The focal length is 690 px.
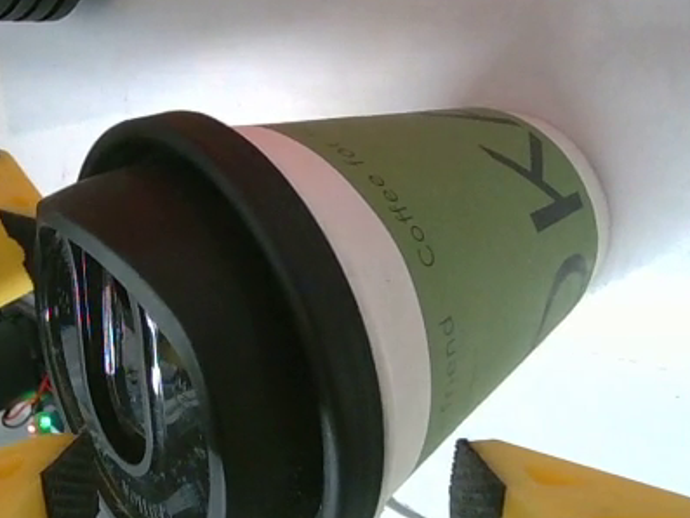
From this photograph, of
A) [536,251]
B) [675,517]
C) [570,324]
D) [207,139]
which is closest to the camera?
[675,517]

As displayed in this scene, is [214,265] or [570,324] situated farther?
[570,324]

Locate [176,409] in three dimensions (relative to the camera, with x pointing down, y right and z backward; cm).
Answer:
(2.2, -2.5, -10.0)

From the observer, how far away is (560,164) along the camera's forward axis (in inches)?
6.58

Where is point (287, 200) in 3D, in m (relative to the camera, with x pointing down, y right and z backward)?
(-0.008, -0.008, -0.097)

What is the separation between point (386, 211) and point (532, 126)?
8.2 centimetres

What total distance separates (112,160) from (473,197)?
0.066 metres

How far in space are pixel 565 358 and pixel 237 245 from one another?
5.42 inches

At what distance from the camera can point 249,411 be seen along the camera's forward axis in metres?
0.090

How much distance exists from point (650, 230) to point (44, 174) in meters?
0.362

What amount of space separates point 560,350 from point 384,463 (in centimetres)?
11.9

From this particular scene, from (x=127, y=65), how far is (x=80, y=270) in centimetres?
23.4

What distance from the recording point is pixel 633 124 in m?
0.173

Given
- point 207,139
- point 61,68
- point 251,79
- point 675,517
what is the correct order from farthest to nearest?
point 61,68 > point 251,79 > point 207,139 > point 675,517

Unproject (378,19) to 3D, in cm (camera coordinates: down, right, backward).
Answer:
(-7.5, 1.0, -21.3)

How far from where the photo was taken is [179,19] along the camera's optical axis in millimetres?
278

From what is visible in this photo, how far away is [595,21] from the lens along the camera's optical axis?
6.74 inches

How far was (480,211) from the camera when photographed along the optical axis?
5.11 inches

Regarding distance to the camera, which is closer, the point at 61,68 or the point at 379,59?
the point at 379,59

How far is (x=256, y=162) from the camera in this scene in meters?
0.101

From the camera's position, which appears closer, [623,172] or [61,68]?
[623,172]

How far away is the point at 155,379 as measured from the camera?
103 millimetres

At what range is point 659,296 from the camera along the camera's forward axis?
0.597 feet
